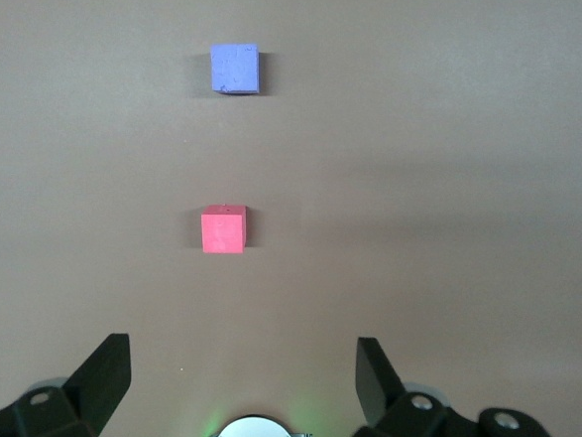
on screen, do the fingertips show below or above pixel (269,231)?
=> In the frame, the fingertips are below pixel (269,231).
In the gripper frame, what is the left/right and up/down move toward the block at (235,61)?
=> 33 mm left and 234 mm up should do it.
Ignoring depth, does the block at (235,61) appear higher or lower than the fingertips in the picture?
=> In the picture, the block at (235,61) appears higher than the fingertips.
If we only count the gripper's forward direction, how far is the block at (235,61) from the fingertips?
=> About 368 mm along the axis.
